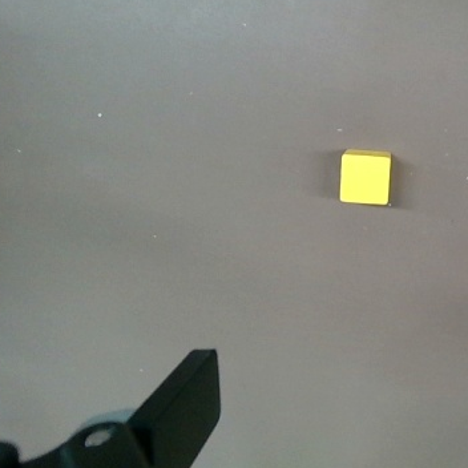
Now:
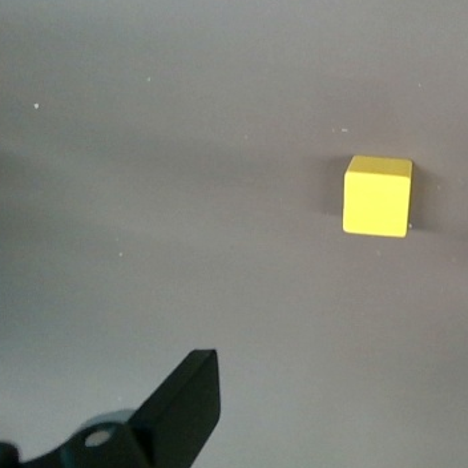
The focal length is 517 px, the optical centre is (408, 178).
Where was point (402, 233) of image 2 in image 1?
[384, 202]
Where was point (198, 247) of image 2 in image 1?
[220, 228]
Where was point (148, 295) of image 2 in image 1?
[175, 271]
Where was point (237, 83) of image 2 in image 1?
[259, 95]
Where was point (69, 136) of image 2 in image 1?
[123, 138]
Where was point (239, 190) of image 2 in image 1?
[257, 179]
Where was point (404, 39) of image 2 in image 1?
[384, 62]
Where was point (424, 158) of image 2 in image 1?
[400, 151]
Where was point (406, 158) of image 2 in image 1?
[386, 151]
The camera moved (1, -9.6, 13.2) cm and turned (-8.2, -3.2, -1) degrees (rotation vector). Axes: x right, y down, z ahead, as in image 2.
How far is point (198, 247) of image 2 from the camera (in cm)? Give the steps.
Match in image 1: (220, 228)
Lens distortion: small
With the camera's turn undone = (220, 228) rotated by (8.2, 3.2, 1) degrees = (252, 151)
Disparity in y = 151 - 247 = -96 px
Pixels from centre = 151 - 178 = -27 px
Depth = (focal length * move down - pixels from centre * move ahead) / disparity = (517 * (-9.6) - (-27) * 13.2) / (-96) = (-4963.2 - (-356.4)) / (-96) = -4606.8 / (-96) = 48.0 cm
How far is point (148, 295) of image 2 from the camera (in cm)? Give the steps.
Match in image 1: (175, 271)
Lens distortion: small
With the camera's turn undone = (175, 271) rotated by (8.2, 3.2, 1) degrees = (211, 191)
Disparity in y = 191 - 295 = -104 px
Pixels from centre = 191 - 178 = 13 px
Depth = (focal length * move down - pixels from centre * move ahead) / disparity = (517 * (-9.6) - 13 * 13.2) / (-104) = (-4963.2 - 171.6) / (-104) = -5134.8 / (-104) = 49.4 cm
